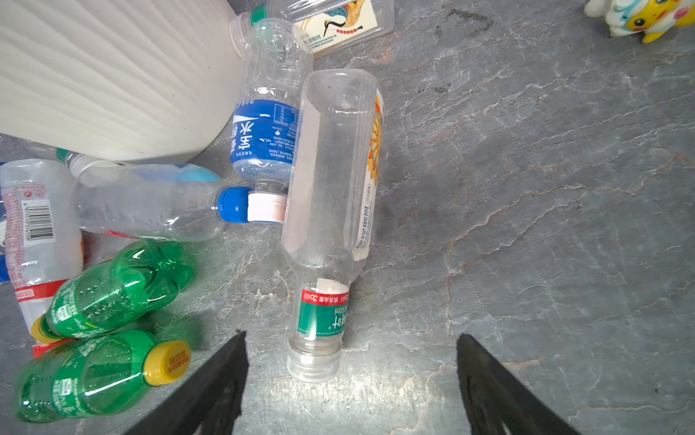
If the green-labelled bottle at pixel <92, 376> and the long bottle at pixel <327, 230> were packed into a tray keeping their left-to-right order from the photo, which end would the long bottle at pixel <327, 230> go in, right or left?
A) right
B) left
A

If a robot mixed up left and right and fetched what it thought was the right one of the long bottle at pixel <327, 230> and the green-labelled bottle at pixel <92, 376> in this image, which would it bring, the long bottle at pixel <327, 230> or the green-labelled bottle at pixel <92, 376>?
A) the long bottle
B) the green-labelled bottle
B

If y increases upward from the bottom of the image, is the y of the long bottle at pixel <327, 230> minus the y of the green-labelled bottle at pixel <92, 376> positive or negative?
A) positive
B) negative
A

